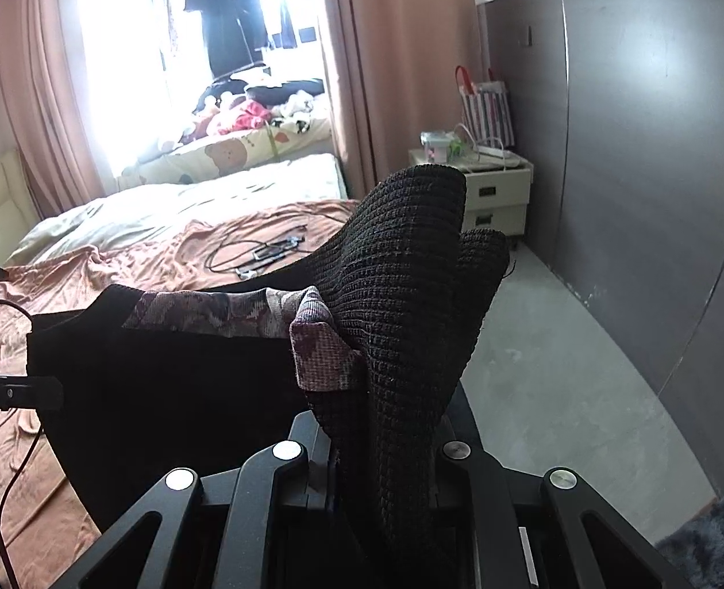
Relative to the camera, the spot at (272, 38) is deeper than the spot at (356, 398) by one hundred fifty-two centimetres.
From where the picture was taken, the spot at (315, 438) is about nine centimetres away.
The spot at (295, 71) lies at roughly one hundred sixty-one centimetres from the camera.
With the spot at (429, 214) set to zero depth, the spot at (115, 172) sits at one hundred thirty-six centimetres.
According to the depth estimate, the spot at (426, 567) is seven centimetres from the camera.
